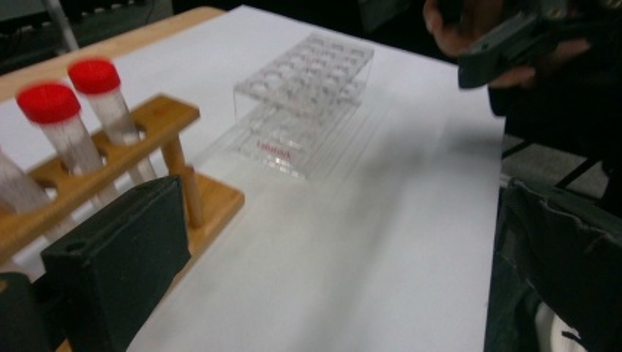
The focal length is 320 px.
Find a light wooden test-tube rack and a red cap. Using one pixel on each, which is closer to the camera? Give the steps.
Light wooden test-tube rack: at (165, 115), depth ≈ 21.1 cm
Red cap: at (49, 103), depth ≈ 13.5 cm
Compare the depths: 13.5 < 21.1
Closer to the camera: red cap
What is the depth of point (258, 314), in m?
0.209
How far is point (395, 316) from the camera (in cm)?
21.6
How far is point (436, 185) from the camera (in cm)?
31.2
